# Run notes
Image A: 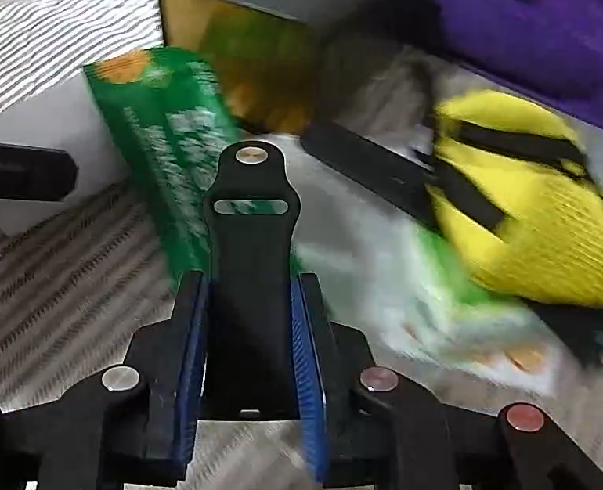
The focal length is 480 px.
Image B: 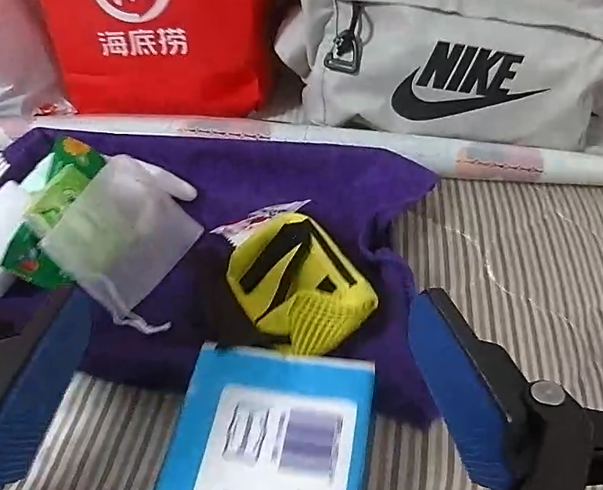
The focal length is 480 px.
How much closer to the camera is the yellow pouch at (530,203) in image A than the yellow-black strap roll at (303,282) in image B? 16.1 cm
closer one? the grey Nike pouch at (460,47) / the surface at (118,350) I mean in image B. the surface at (118,350)
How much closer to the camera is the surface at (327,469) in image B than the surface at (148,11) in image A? 7.7 cm
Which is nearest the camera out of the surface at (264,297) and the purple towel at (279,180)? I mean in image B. the surface at (264,297)
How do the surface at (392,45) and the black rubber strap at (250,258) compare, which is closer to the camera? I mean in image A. the black rubber strap at (250,258)
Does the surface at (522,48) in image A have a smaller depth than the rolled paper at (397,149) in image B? yes
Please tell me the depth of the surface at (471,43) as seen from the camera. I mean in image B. approximately 36.3 cm
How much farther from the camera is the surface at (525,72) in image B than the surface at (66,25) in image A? 10.7 cm
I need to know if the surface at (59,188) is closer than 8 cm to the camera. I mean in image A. no
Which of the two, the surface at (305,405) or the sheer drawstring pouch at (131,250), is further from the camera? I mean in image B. the sheer drawstring pouch at (131,250)
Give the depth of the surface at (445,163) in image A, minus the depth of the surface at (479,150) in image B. -25.6 cm
